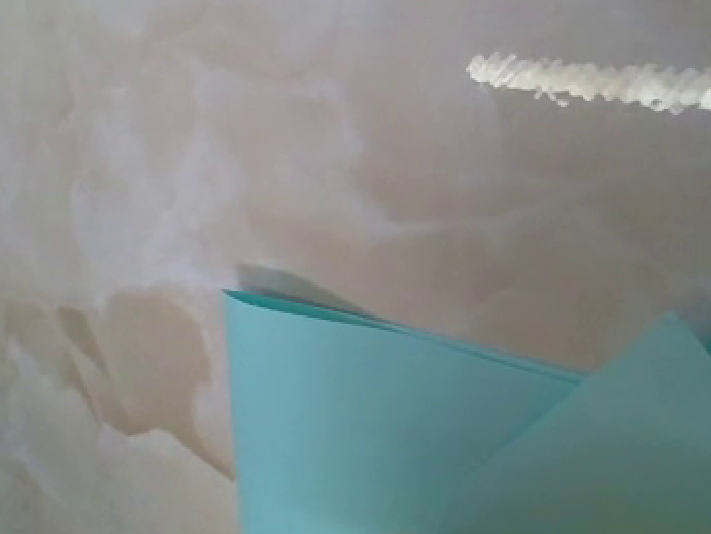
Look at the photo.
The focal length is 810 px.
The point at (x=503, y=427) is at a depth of 8.6 centimetres.
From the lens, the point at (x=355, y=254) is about 9.5 centimetres away.
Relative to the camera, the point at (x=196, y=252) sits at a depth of 11.6 centimetres.
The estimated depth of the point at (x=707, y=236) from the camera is 6.7 centimetres.
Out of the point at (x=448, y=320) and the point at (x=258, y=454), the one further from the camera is the point at (x=258, y=454).
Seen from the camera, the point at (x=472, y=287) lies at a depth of 8.5 centimetres.
